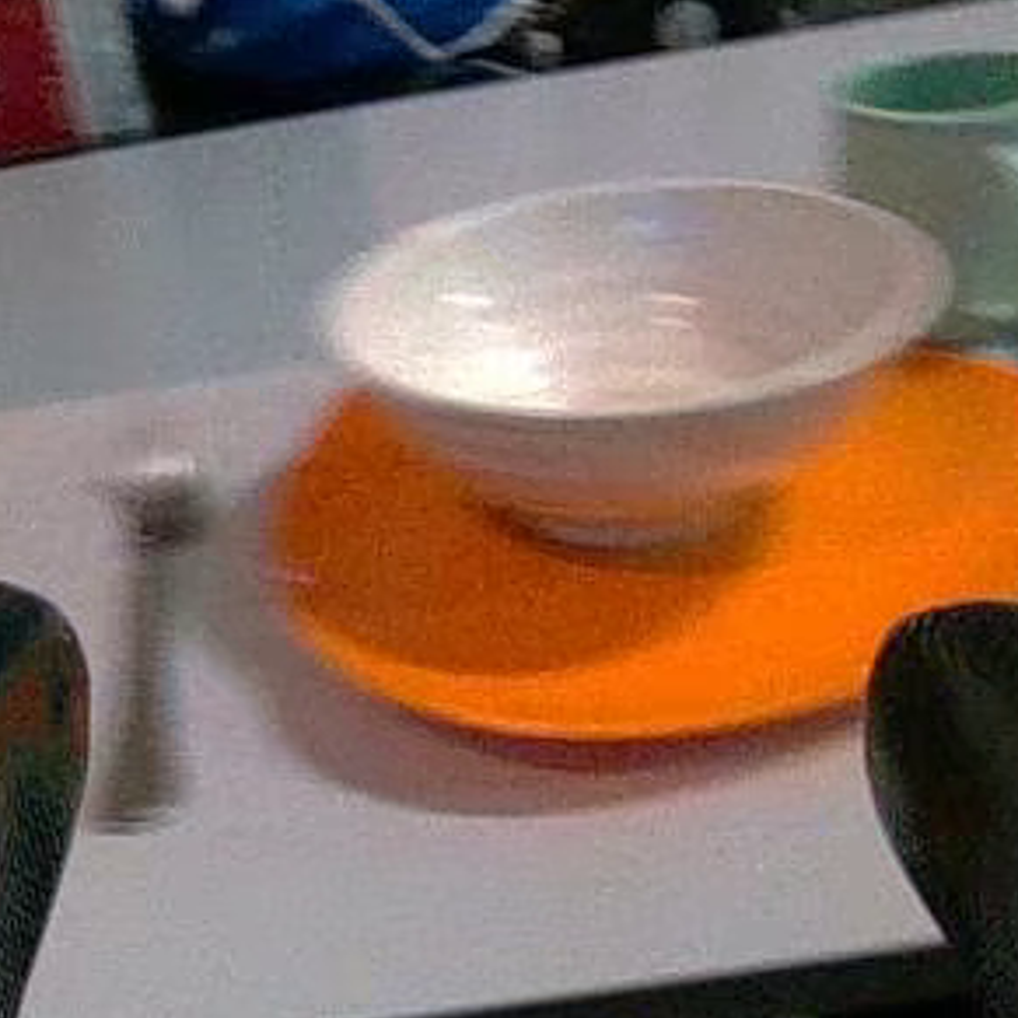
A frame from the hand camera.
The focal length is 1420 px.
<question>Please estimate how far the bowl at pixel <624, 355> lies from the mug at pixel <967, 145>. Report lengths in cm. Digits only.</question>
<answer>11.9</answer>
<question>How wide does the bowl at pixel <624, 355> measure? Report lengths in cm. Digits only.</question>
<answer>12.9</answer>
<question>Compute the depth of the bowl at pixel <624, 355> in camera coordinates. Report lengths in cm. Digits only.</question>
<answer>40.7</answer>
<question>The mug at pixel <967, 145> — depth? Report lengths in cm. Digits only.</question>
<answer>41.0</answer>
